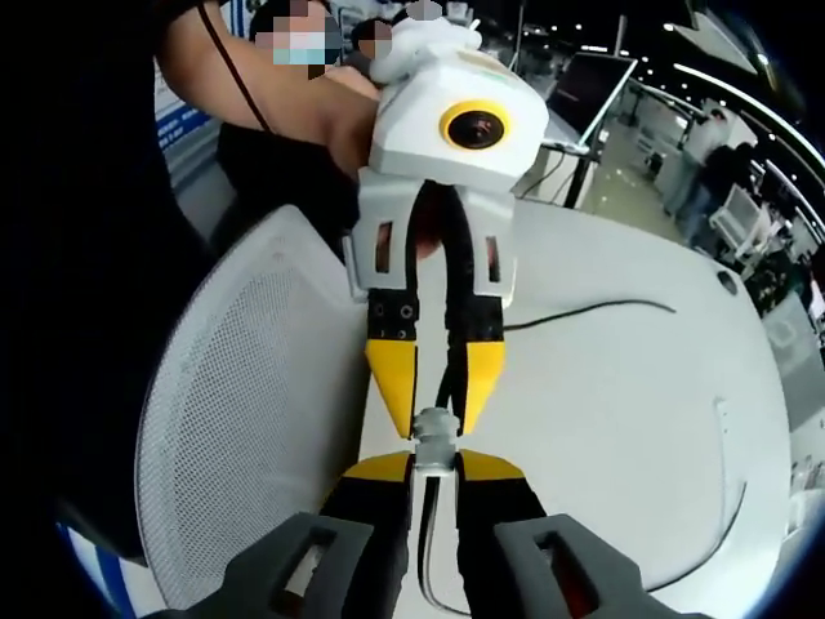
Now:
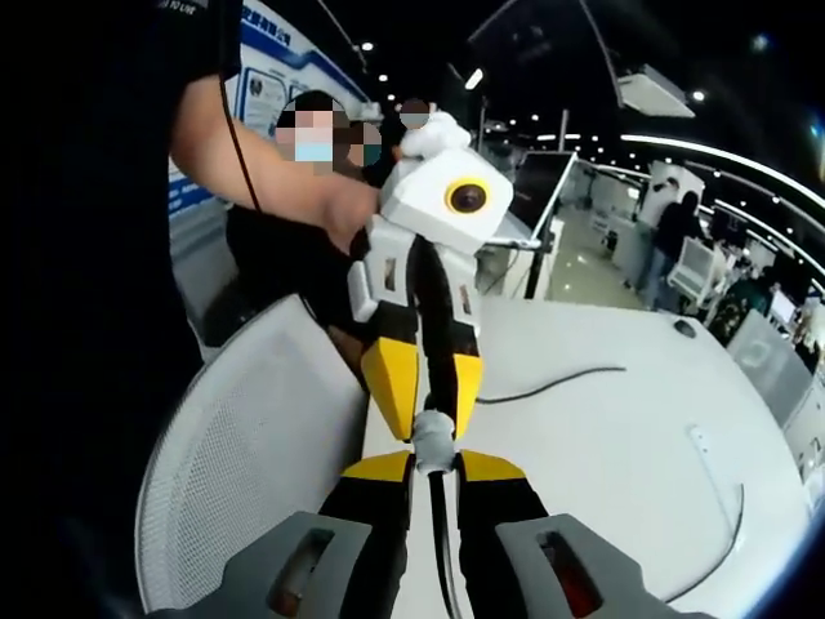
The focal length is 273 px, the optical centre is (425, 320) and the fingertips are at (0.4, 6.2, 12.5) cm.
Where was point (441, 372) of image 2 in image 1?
[455, 356]
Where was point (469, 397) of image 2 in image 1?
[481, 394]
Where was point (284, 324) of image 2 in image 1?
[278, 240]
